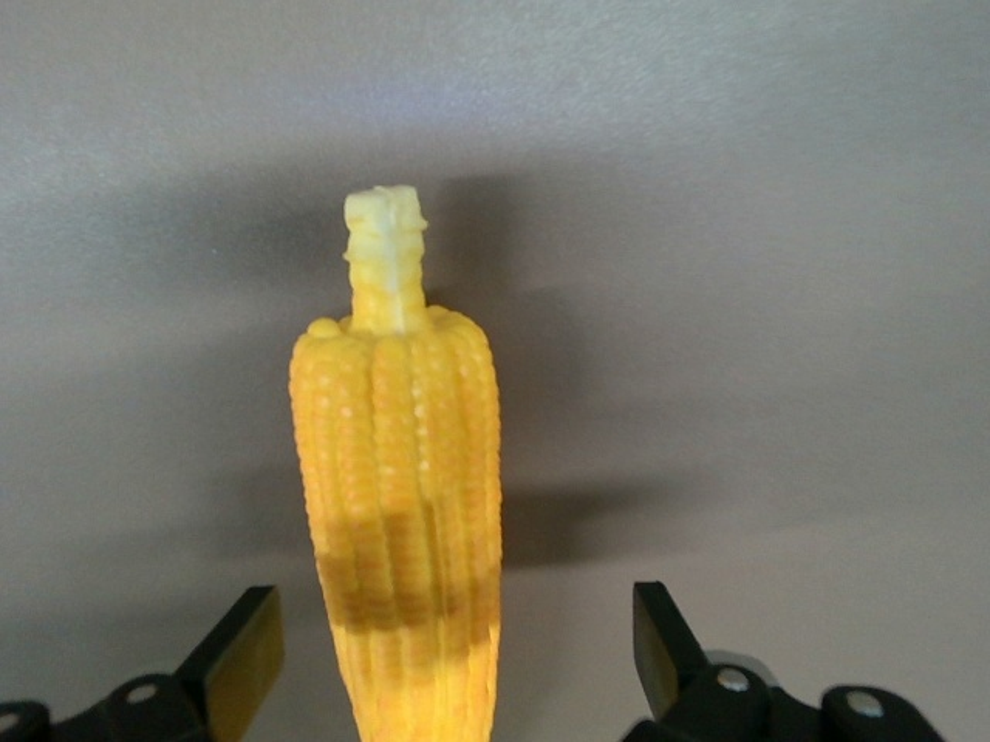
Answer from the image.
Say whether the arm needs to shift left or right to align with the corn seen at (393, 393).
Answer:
Left.
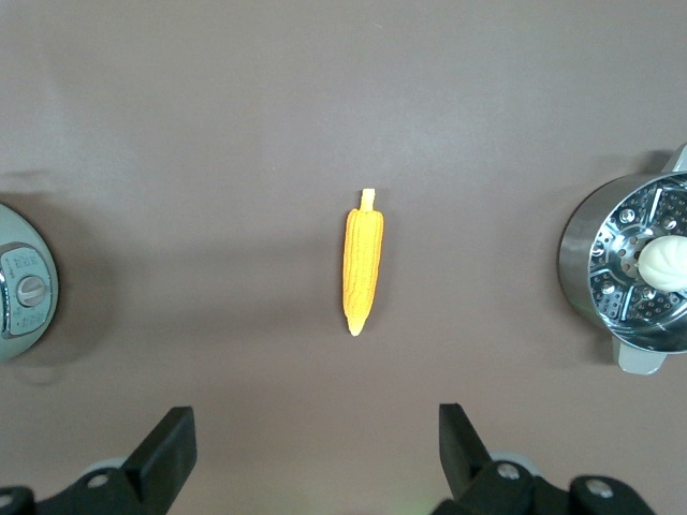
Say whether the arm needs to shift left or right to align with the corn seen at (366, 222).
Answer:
Right.
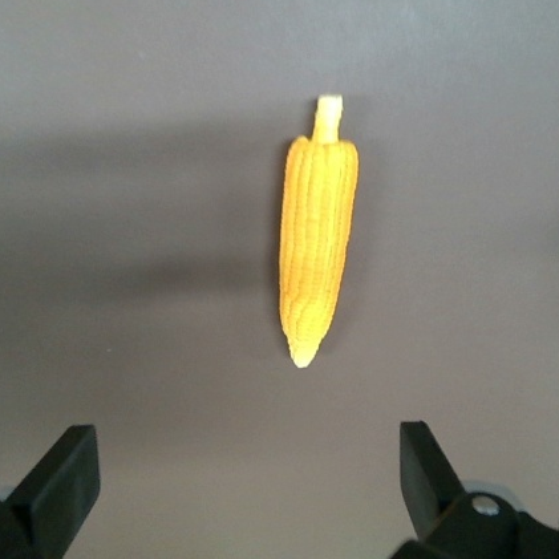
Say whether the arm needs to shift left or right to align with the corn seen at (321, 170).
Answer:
Right.
